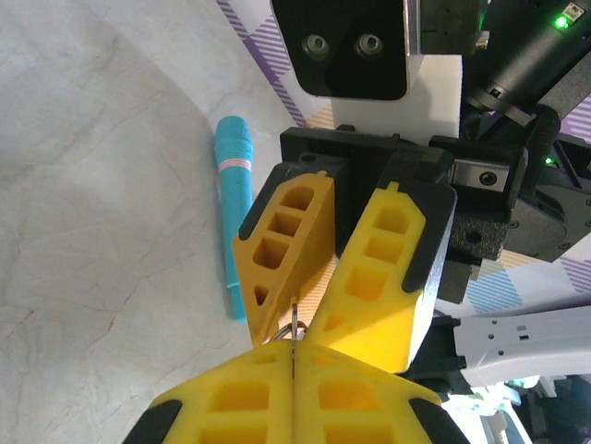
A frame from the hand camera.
| nearer item, the spot at pixel (410, 266) vs the spot at pixel (180, 104) | spot at pixel (410, 266) |
| the spot at pixel (49, 139) distance from viewpoint (cm) | 29.4 |
| distance camera to the spot at pixel (96, 334) (cm) | 26.8 |
